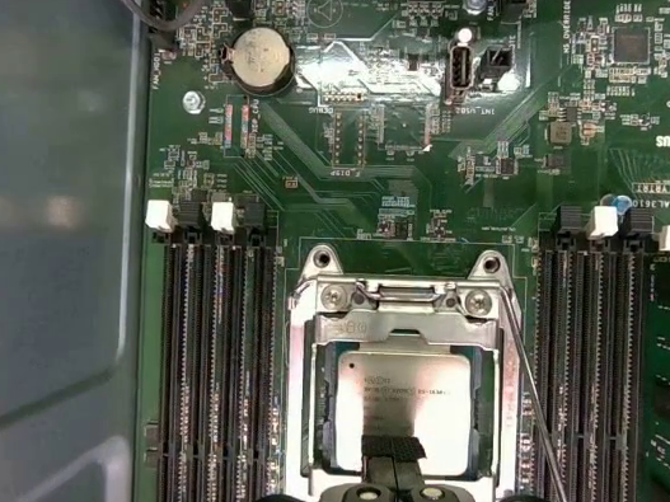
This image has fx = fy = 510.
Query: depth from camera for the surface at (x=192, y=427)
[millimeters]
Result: 171 mm, roughly.
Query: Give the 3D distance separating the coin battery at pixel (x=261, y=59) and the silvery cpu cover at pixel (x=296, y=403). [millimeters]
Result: I get 115 mm.
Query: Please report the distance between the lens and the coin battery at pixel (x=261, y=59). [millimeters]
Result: 166 mm from the camera.
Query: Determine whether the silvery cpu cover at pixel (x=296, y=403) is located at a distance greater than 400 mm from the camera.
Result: nope
